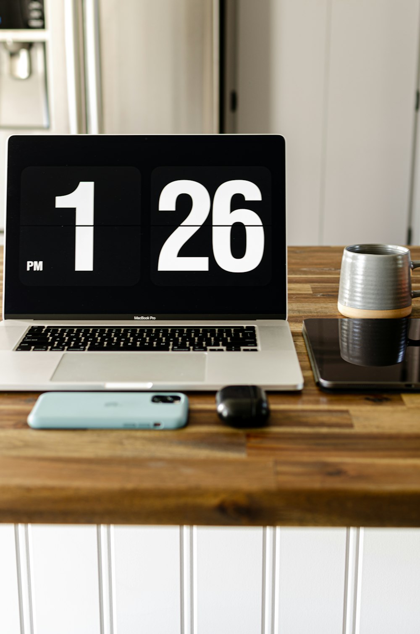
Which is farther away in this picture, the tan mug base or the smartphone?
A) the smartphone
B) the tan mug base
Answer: B
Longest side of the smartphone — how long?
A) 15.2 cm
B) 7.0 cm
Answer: A
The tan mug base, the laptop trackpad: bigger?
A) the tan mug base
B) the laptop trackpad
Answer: B
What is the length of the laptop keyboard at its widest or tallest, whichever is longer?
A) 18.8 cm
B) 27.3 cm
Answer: B
